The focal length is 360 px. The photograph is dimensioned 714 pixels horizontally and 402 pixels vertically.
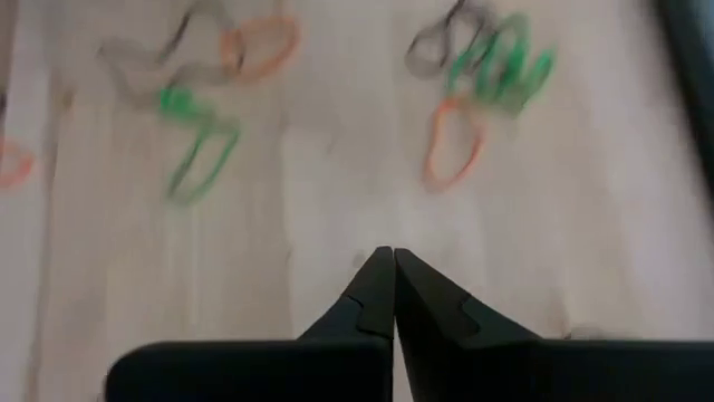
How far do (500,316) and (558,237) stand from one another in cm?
21.7

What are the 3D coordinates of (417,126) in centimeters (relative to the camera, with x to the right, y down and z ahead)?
(4.6, -5.8, 27.7)

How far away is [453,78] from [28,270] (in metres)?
0.357

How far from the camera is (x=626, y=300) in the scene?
0.787ft

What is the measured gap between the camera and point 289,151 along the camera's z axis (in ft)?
0.915

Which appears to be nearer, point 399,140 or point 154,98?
point 399,140

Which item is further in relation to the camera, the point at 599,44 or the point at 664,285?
the point at 599,44

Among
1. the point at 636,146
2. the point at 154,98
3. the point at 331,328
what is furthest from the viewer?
the point at 154,98

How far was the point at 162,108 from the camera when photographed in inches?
11.58

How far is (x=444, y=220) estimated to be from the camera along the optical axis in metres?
0.260

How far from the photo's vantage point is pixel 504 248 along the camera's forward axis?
25.3 centimetres

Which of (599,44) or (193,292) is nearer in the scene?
(193,292)

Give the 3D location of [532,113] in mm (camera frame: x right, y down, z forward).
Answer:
(133, -68, 273)

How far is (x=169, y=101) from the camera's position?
0.968 ft

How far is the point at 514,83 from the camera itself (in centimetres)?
27.8

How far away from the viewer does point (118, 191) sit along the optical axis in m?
0.281

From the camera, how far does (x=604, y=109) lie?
0.269 meters

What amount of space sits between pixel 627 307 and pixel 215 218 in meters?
0.294

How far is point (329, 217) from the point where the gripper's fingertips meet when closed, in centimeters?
16.0

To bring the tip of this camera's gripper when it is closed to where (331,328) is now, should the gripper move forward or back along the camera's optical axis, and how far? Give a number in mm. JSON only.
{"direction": "back", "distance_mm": 48}

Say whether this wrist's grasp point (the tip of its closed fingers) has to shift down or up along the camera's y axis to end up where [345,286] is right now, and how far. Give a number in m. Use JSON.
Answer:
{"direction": "down", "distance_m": 0.040}

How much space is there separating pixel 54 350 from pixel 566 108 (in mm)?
415

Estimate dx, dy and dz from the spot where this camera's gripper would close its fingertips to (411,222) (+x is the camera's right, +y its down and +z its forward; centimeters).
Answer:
(2.8, -0.4, 15.2)

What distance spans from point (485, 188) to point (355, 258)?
0.107 m

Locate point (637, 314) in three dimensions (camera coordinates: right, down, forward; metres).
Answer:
(0.186, 0.074, 0.237)

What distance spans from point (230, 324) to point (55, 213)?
0.552ft

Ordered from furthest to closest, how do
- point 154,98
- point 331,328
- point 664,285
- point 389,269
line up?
point 154,98 → point 664,285 → point 389,269 → point 331,328
